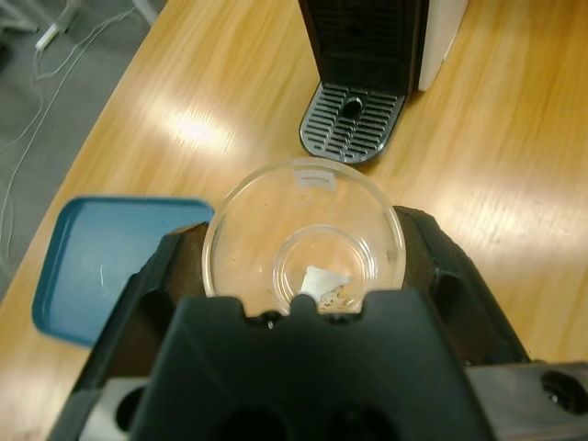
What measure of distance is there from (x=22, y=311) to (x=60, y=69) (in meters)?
2.41

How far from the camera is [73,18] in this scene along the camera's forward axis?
2.00 meters

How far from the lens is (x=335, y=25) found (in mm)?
200

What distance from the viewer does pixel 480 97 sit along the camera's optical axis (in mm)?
242

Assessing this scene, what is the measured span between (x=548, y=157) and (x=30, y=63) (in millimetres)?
3197

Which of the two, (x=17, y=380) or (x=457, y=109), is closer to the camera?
(x=457, y=109)

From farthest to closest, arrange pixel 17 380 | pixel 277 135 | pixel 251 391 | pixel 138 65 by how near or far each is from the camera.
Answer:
1. pixel 138 65
2. pixel 17 380
3. pixel 277 135
4. pixel 251 391

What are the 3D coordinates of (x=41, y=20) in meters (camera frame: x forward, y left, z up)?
(2.118, 2.148, 1.809)

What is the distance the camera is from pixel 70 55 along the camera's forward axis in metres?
1.88

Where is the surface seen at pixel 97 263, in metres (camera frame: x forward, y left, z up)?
(0.321, 0.239, -0.030)

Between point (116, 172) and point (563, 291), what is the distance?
18.66 inches

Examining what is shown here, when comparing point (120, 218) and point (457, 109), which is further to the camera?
point (120, 218)

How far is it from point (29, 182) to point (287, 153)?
216.1 cm

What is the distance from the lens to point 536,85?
0.23 metres

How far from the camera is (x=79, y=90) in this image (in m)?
1.73

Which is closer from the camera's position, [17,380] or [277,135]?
[277,135]

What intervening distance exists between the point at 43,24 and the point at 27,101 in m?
0.85

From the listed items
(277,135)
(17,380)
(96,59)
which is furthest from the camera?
(96,59)

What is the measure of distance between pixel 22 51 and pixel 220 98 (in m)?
3.15

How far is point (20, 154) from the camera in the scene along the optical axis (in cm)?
175.4

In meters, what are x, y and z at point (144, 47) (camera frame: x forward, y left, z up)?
(0.401, 0.231, 0.284)

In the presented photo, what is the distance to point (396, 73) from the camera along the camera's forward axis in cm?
22.0

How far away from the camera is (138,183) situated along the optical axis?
33.7 centimetres
